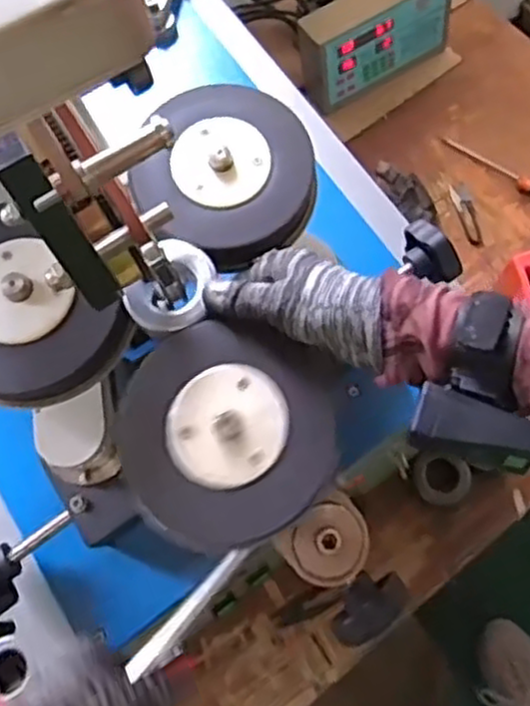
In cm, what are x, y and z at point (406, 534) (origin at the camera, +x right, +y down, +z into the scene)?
(15.6, 18.9, 84.2)

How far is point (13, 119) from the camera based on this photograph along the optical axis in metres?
0.174

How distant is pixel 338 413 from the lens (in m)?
0.769

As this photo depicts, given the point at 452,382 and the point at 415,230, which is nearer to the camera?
the point at 452,382

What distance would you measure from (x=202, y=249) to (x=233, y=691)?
1.661 ft

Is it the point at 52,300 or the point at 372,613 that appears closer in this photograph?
the point at 52,300

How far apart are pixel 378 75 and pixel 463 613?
959mm

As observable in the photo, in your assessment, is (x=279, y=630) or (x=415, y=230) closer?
(x=415, y=230)

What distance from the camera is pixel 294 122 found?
0.516 metres

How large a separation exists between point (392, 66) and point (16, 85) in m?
0.935

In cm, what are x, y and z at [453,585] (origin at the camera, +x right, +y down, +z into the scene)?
(34.0, 40.0, 140.1)

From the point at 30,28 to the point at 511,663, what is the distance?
1.411 metres

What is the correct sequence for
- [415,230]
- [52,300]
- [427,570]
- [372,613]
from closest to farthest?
[52,300] → [372,613] → [415,230] → [427,570]

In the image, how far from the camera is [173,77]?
796mm

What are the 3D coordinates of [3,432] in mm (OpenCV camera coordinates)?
(-240, 66, 716)

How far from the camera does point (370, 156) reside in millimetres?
991

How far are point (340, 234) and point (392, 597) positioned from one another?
33.9 cm

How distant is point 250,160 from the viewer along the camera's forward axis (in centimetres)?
50.9

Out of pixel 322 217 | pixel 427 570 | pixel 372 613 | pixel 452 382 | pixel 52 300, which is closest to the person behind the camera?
pixel 452 382

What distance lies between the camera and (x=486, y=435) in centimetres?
40.8

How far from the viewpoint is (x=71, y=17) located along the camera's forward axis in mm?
154

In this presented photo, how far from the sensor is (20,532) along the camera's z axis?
26.60 inches

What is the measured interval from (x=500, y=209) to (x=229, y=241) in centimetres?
57.0
